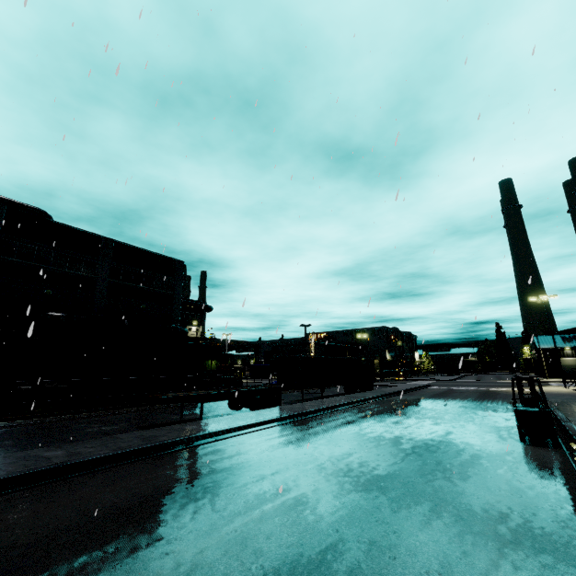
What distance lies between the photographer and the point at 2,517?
18.4ft

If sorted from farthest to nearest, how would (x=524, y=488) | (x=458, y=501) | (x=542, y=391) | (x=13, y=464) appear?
(x=542, y=391), (x=13, y=464), (x=524, y=488), (x=458, y=501)

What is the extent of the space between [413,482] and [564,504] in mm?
2802

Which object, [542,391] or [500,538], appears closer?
[500,538]

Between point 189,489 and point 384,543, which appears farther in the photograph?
point 189,489

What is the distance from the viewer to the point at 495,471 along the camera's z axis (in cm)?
783

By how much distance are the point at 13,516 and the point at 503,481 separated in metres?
10.7

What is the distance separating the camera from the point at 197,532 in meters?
5.04

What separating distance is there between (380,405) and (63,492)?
19.6 metres

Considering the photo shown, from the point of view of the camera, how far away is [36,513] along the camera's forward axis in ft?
18.8

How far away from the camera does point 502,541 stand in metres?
4.71

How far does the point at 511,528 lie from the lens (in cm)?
508

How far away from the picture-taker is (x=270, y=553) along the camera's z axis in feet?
14.6

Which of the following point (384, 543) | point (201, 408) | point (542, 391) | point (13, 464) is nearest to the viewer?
point (384, 543)

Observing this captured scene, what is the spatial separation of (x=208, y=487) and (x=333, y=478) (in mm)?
3083

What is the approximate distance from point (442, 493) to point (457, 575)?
9.43 feet

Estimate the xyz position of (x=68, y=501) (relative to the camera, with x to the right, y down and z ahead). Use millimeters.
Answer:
(-4725, 4647, 6258)

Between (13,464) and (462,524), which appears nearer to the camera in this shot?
(462,524)

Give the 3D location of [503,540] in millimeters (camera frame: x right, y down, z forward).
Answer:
(3458, 4084, 4729)

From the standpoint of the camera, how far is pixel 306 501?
20.3 feet

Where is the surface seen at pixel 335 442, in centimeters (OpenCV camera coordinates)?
(178, 590, 1110)

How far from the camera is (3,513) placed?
227 inches

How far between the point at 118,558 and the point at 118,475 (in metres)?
4.17
